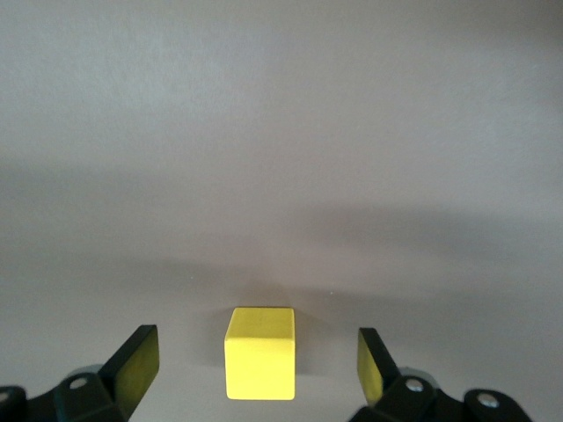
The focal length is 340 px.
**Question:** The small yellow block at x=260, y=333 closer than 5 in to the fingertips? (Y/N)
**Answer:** Y

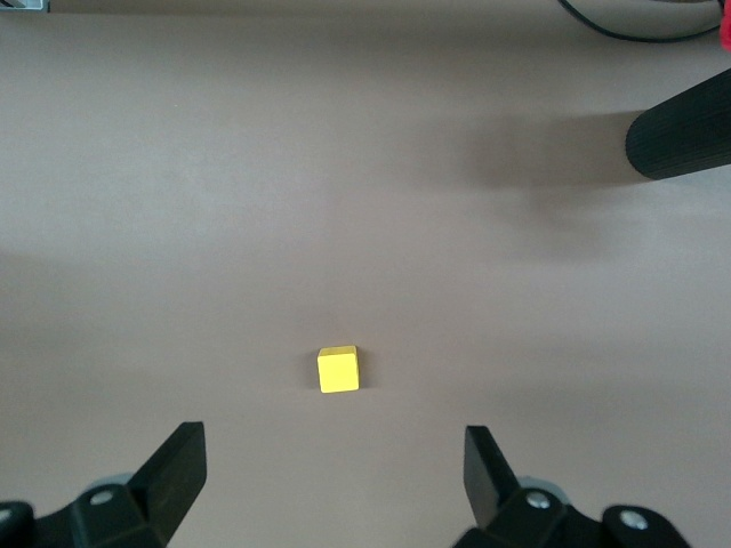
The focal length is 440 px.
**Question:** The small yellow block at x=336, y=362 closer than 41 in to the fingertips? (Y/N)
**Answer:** Y

